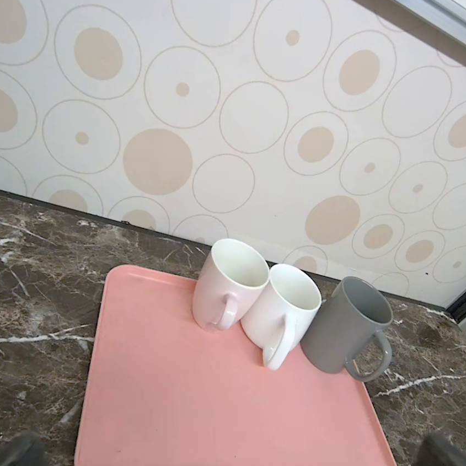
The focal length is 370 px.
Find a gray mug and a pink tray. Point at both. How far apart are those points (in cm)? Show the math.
Gray mug: pixel (352, 318), depth ≈ 48.0 cm
Pink tray: pixel (198, 428), depth ≈ 39.7 cm
Gap across the image ≈ 21.6 cm
Depth gap = 48.0 − 39.7 = 8.3 cm
Distance = √(gap across the image² + depth gap²) = √(21.6² + 8.3²) = 23.1 cm
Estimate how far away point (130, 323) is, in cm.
45.4
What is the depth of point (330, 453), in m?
0.445
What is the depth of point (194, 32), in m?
0.466
